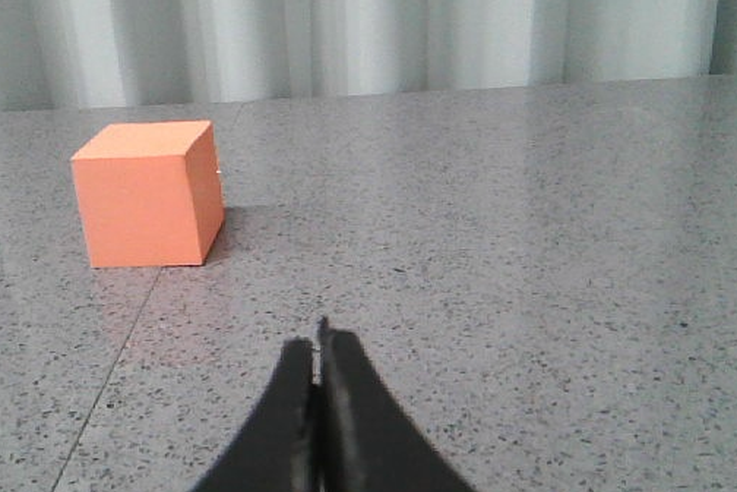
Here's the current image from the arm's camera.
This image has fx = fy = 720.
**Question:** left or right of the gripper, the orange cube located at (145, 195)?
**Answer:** left

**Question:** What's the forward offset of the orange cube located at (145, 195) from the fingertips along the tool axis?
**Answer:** 9.7 in

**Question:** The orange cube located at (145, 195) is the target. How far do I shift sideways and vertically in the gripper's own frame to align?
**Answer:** left by 3.5 in and down by 2.4 in

